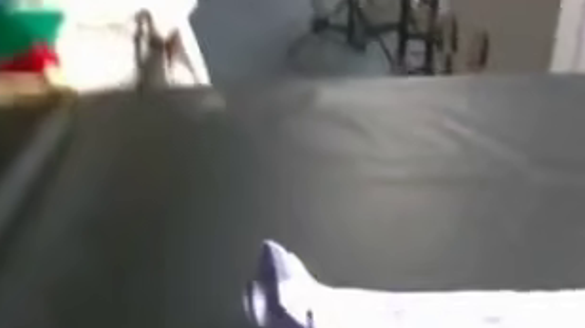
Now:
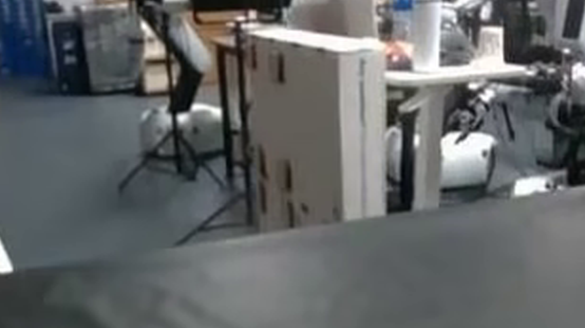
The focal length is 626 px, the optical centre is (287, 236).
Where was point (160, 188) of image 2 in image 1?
[330, 58]
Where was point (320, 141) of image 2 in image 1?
[533, 9]
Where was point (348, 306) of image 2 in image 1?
out of view
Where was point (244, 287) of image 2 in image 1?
[511, 117]
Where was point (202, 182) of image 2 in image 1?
[372, 56]
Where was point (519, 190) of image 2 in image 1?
out of view
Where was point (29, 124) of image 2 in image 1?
out of view
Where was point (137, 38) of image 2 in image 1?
out of view
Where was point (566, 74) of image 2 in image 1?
out of view
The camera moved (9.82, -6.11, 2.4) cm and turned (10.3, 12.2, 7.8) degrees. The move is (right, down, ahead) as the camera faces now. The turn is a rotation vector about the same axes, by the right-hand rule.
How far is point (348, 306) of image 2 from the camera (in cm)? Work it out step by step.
In image 1: out of view, so can't triangulate
Depth ≈ 48.7 cm
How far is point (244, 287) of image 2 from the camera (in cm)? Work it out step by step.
In image 1: (511, 117)
Lens distortion: small
Without the rotation = (511, 117) rotated by (-10.3, -12.2, -7.8) degrees = (357, 215)
Shift in x = 357 - 244 = 113 px
Pixels from centre = 357 - 287 = 70 px
Depth = (focal length × move right - pixels from centre × move ahead) / shift = (626 × 9.82 - 70 × 2.4) / 113 = (6147.32 - 168) / 113 = 5979.32 / 113 = 52.9 cm
